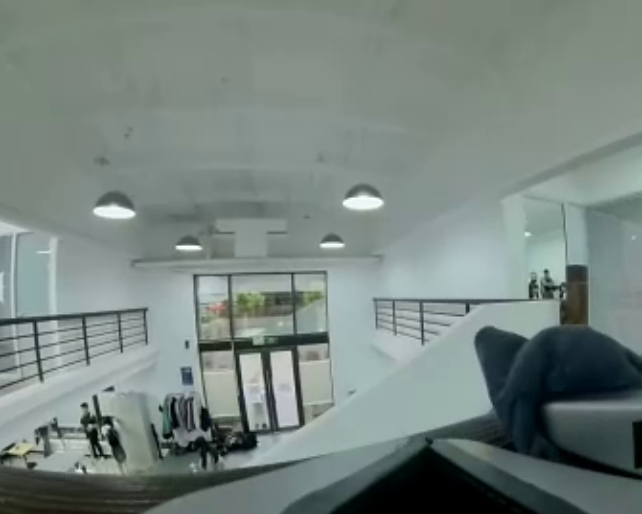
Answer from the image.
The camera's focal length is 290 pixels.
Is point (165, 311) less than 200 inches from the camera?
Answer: nope
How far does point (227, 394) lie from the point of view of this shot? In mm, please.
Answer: about 7447 millimeters
